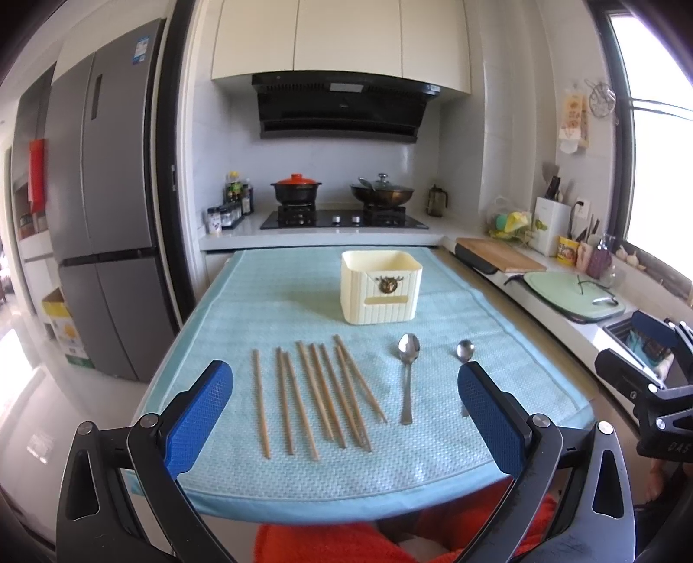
Looking at the point at <180, 323> and the point at <555, 302>, what sits nearer the lens is the point at <555, 302>.
From the viewpoint, the point at <163, 356> is farther than the point at <226, 295> by approximately 42.5 centimeters.
The picture puts the point at <185, 130> at a depth of 70.6 centimeters.
The camera sees the point at <280, 446> at a depth of 29.5 centimeters.
From the point at <280, 446> to the point at <555, 302> it is 65.8 centimeters.
The point at <285, 188> is at a depth of 113.9 centimeters.
